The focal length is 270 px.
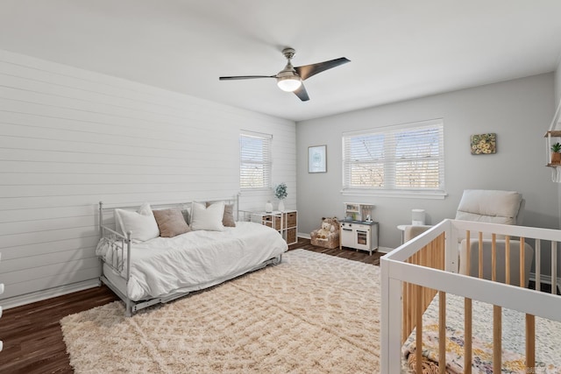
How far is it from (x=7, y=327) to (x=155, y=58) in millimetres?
2890

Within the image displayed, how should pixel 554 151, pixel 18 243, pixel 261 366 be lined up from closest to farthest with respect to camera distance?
pixel 261 366 < pixel 554 151 < pixel 18 243

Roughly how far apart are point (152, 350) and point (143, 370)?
0.20m

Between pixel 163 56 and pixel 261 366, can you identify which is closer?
pixel 261 366

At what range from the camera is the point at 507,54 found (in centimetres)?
287

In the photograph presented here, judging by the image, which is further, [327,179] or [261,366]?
[327,179]

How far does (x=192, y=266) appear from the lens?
296cm

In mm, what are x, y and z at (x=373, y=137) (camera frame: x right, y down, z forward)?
(1702, -895, 4926)

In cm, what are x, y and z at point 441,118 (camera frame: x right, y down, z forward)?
(246, -104, 412)

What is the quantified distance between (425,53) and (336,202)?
10.3 ft

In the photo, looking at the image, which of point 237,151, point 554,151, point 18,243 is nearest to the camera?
point 554,151

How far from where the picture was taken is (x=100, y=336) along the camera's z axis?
7.29ft

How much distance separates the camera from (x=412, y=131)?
4469 mm

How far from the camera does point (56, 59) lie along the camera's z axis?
115 inches

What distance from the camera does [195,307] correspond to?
2703mm

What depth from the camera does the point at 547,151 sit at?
3.29m

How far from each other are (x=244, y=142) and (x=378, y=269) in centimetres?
313

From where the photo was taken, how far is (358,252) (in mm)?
4715

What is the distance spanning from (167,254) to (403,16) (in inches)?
121

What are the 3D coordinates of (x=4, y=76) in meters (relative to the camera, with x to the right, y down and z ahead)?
(-2.79, -1.12, 2.73)

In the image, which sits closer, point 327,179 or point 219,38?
point 219,38

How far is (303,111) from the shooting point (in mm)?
5145

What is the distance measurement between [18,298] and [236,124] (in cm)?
361
